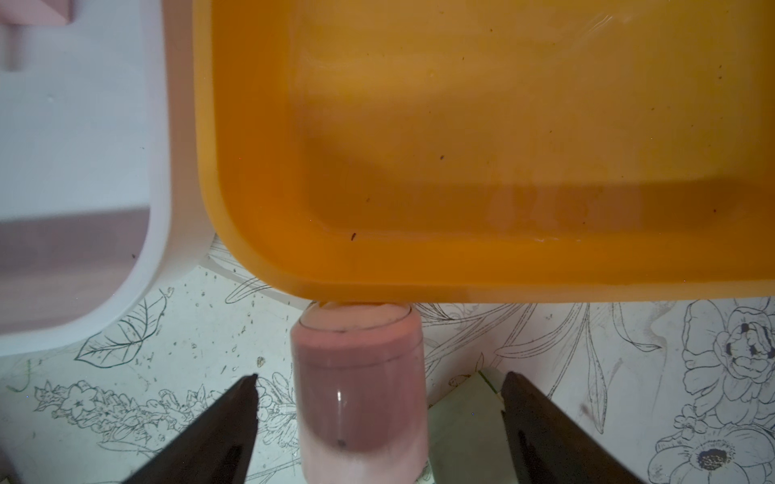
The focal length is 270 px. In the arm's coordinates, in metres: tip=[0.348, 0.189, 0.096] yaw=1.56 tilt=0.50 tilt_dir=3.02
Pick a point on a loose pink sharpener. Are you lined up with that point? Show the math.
Loose pink sharpener: pixel (360, 397)
Going straight down, the gripper lands at: (382, 390)
Offset right in the picture: about -0.007 m
Offset up in the picture: about -0.002 m
Picture right, in the arm's axes = (cos(yaw), sin(yaw)) = (cos(1.56), sin(1.56)) = (0.011, 1.000)
Picture up, in the arm's axes = (-sin(yaw), cos(yaw)) = (-1.000, 0.011)
Move = offset right * picture right + offset up * picture up = -0.007 * (0.011, 1.000) + (-0.002) * (-1.000, 0.011) = (0.002, -0.007) m
Target = tip + move = (0.348, 0.189) + (0.002, -0.007) = (0.350, 0.182) m
Length of the move = sqrt(0.002^2 + (-0.007)^2) = 0.007 m
Lined up (within 0.02 m)? 0.007 < 0.02, so yes
